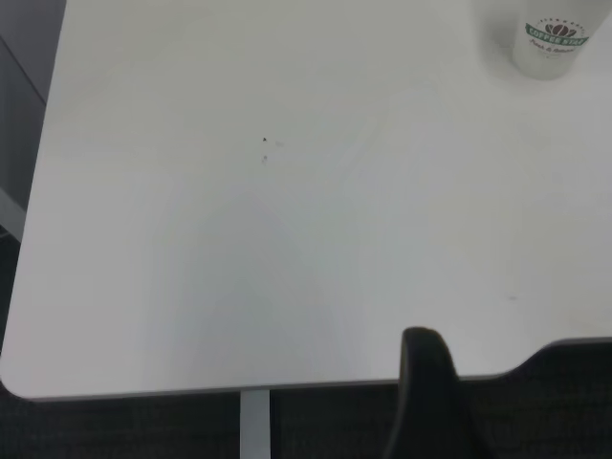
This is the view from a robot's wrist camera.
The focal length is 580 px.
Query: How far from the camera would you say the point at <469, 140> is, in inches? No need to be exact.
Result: 22 in
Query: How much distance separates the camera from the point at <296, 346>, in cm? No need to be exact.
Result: 48 cm
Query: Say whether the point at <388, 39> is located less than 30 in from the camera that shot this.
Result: yes
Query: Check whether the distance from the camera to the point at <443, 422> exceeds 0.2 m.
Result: no
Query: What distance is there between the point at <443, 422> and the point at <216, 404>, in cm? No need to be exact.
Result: 120 cm
